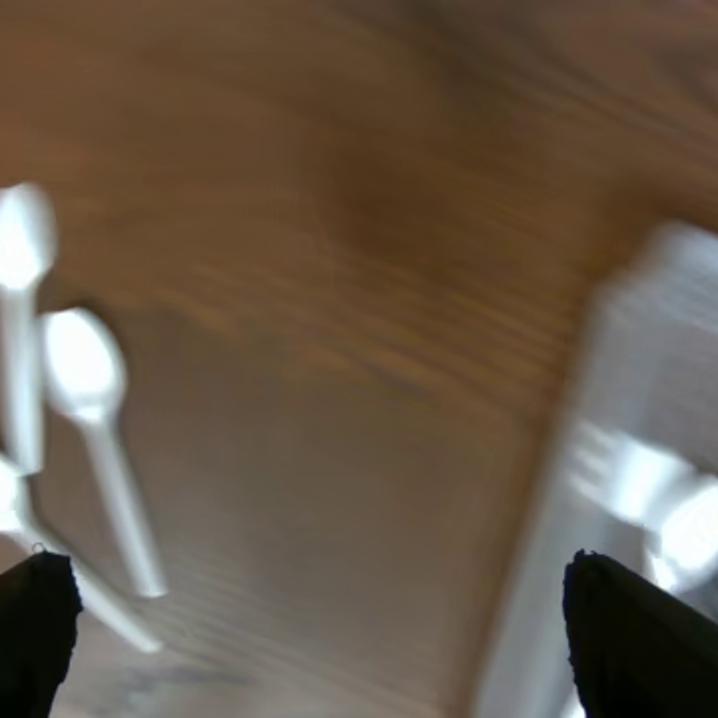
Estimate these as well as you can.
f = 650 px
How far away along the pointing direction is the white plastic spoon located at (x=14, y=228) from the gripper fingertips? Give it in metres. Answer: 0.300 metres
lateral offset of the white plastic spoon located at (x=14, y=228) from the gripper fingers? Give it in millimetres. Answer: 174 millimetres to the left
